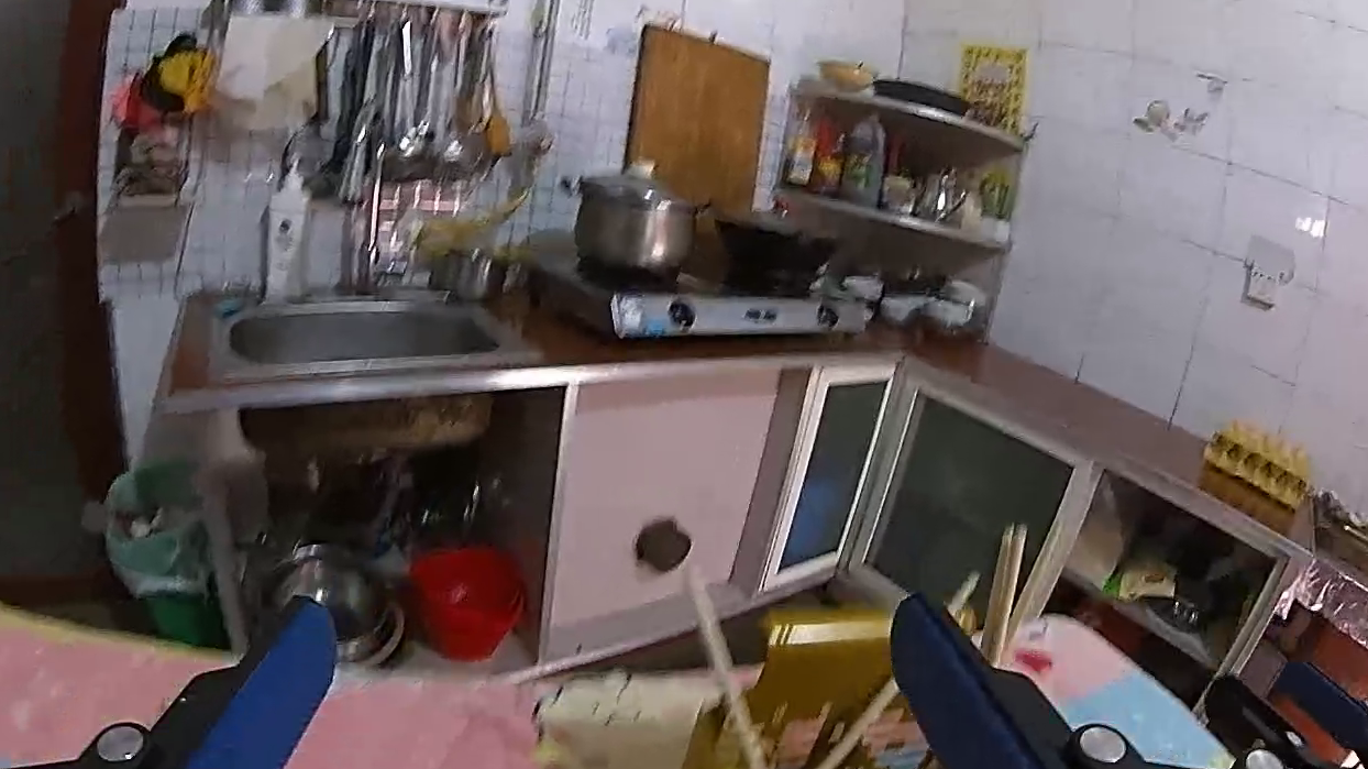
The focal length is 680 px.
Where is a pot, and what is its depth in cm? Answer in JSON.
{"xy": [630, 226], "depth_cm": 125.1}
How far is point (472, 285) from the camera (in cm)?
140.0
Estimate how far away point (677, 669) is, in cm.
142.5
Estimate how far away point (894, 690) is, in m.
0.256
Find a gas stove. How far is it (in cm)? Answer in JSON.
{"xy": [618, 305], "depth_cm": 116.3}
